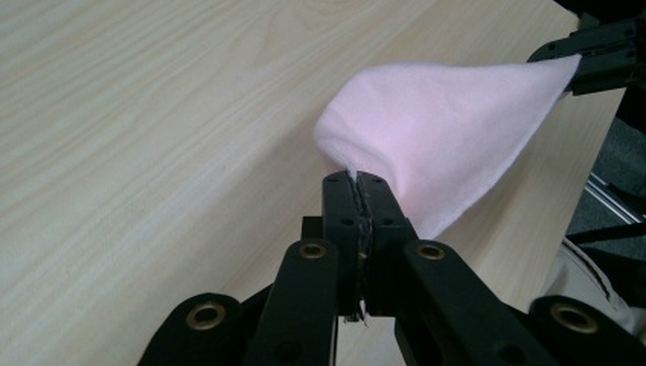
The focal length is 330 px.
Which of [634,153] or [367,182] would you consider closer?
[367,182]

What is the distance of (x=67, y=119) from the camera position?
18.9 centimetres

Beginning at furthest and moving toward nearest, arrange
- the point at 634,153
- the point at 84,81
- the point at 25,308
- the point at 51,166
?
the point at 634,153 > the point at 84,81 > the point at 51,166 > the point at 25,308

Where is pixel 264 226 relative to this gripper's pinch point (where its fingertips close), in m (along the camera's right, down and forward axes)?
(-0.043, 0.017, 0.076)

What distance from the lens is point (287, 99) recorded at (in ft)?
0.74

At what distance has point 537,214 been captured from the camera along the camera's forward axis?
234 millimetres

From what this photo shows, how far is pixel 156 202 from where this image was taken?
182mm

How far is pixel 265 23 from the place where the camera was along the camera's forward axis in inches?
9.81

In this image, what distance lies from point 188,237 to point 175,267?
0.02 meters

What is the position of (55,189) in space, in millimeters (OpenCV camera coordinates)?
(-142, 3, 174)

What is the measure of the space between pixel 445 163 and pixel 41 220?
195 mm

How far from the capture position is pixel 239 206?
19.1 cm

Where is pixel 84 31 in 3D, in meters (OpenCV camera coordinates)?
(-0.156, -0.099, 0.214)

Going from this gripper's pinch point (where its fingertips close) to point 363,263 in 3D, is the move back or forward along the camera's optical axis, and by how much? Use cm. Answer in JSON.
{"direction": "back", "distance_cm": 3.3}

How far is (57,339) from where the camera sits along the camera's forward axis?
0.15 m

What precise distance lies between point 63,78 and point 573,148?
370mm

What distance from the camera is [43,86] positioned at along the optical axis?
0.636ft

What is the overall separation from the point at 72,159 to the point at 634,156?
1.50 m

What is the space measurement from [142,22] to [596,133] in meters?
0.37

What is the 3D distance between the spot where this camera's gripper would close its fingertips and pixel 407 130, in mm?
36

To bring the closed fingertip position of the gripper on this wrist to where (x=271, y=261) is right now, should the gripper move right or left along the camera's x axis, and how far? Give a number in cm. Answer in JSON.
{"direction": "left", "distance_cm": 3.8}

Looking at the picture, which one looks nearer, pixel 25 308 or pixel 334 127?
pixel 334 127

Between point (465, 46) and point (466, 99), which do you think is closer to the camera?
point (466, 99)

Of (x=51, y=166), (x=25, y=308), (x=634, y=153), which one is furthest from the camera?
(x=634, y=153)

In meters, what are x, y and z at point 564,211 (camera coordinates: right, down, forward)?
(0.176, 0.020, 0.240)

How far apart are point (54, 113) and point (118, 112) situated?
33mm

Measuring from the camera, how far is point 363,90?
0.417 ft
